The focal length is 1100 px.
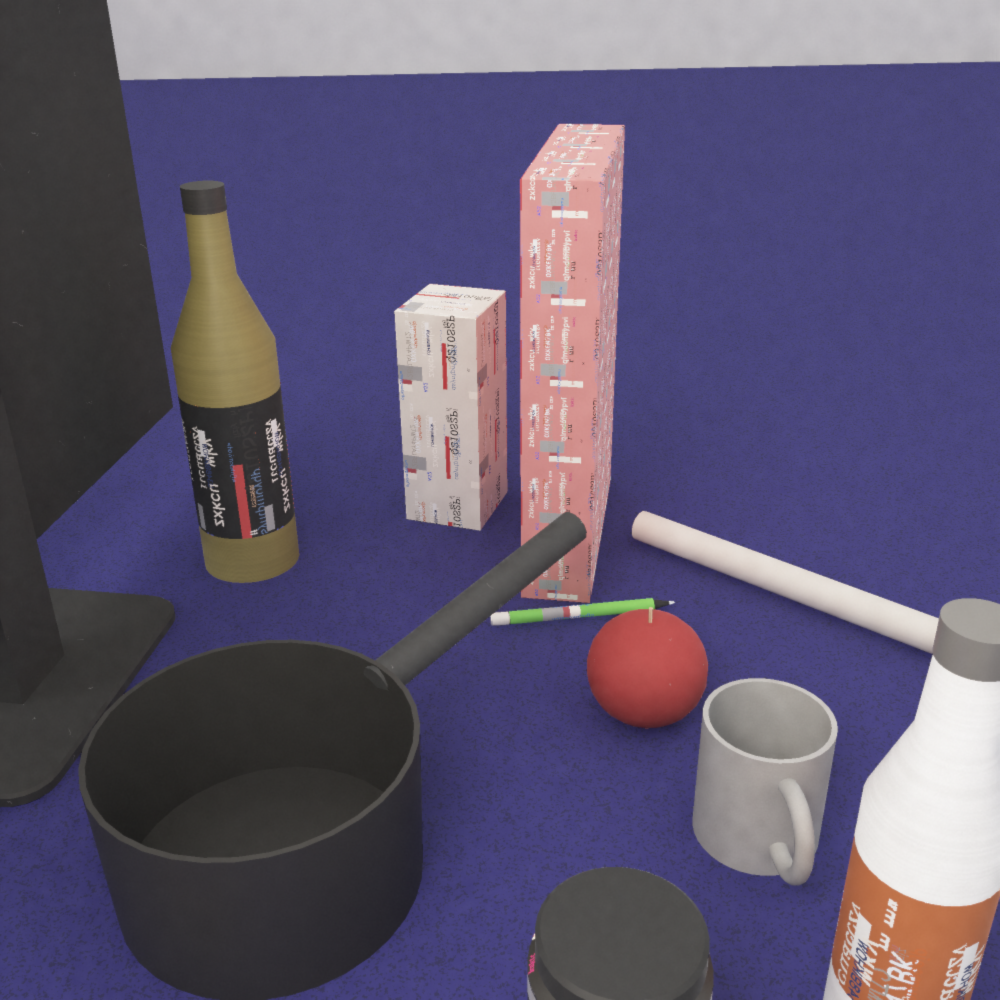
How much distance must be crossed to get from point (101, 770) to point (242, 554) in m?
0.303

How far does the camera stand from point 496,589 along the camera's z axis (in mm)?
658

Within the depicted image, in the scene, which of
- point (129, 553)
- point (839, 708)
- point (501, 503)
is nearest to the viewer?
point (839, 708)

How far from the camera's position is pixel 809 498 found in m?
0.984

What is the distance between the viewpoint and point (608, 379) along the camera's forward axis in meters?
0.880

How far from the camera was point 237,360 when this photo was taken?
2.577 feet

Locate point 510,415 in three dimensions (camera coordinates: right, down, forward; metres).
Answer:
(0.011, -0.089, 1.154)

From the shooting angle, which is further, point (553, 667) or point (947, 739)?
point (553, 667)

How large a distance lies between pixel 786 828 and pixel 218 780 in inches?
13.03

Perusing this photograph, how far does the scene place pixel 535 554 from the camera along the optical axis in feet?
2.223

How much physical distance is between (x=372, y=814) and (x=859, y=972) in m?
0.226

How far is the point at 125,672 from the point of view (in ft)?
2.462

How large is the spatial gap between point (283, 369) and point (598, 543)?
0.539 meters

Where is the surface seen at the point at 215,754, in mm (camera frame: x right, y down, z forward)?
(-169, 151, 653)

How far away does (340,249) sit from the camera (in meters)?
1.736

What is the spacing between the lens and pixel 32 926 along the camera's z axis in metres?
0.574

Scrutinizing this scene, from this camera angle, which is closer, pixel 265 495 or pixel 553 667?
pixel 553 667
